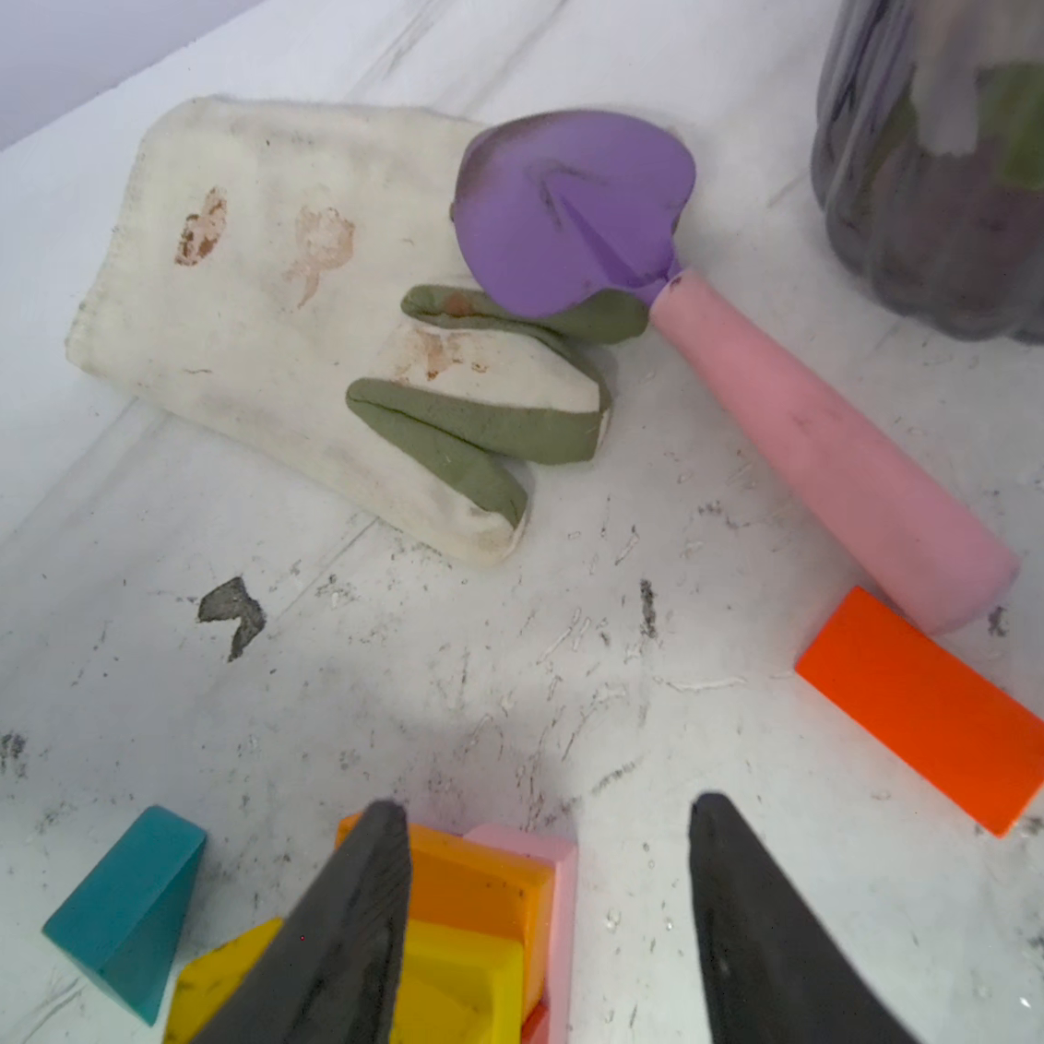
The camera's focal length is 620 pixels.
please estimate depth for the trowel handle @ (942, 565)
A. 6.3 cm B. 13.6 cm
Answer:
B
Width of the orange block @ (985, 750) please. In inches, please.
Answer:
1.0 in
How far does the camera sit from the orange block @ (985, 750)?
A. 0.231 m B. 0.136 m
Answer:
B
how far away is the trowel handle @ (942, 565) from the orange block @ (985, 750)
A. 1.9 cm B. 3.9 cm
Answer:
B
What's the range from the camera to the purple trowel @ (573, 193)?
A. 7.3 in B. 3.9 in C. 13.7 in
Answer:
A
